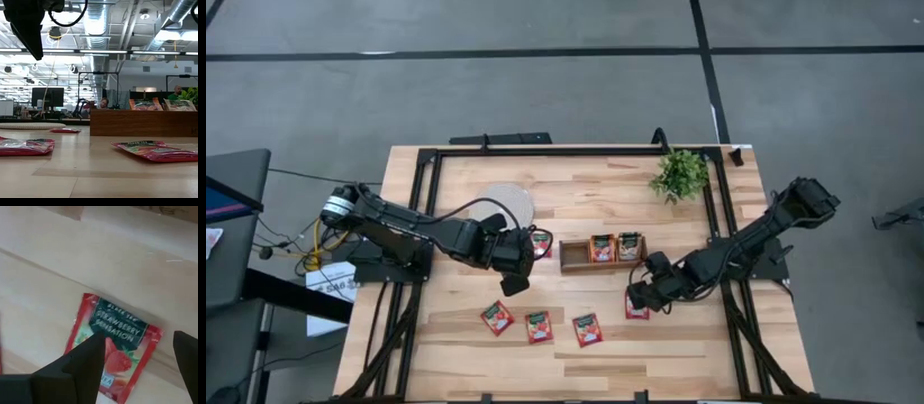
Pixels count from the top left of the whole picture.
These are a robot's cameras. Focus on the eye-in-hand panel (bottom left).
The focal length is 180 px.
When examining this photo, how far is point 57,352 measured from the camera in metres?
0.168

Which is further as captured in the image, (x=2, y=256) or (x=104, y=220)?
(x=2, y=256)

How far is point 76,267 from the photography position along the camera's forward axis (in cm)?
14.4

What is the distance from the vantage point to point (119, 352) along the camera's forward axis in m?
0.137

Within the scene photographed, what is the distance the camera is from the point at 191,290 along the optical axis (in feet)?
0.368

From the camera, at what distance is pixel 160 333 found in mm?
122

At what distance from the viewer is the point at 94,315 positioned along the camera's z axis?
0.142m

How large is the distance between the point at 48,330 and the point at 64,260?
0.064 metres

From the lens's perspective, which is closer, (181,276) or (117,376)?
(181,276)

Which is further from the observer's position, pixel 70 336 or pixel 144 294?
pixel 70 336

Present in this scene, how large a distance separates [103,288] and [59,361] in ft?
0.257

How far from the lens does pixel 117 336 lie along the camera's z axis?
0.135 meters

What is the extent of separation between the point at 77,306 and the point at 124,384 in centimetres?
7.3

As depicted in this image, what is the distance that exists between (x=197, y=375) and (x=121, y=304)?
0.241 ft

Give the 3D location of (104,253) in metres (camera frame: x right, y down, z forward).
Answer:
(0.004, -0.038, 0.133)

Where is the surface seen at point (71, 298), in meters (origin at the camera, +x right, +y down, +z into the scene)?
(-0.022, -0.005, 0.151)

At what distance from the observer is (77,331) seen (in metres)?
0.153
